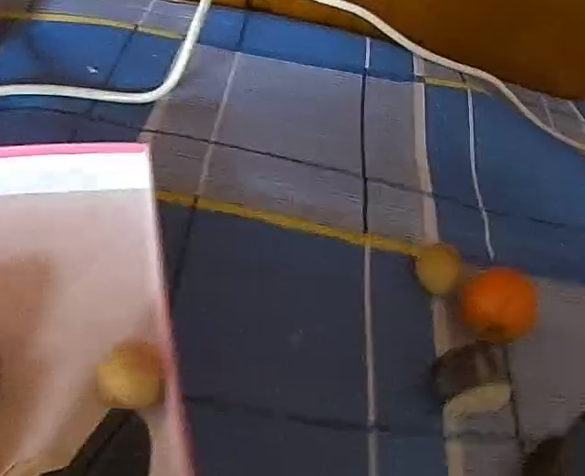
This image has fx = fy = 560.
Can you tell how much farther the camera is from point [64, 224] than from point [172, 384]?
64 millimeters

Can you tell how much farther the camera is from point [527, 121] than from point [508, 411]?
124 millimeters

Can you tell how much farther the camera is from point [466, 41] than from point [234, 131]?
113 millimeters

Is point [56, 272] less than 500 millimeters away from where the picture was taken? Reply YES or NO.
YES

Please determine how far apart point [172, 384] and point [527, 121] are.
306 millimeters

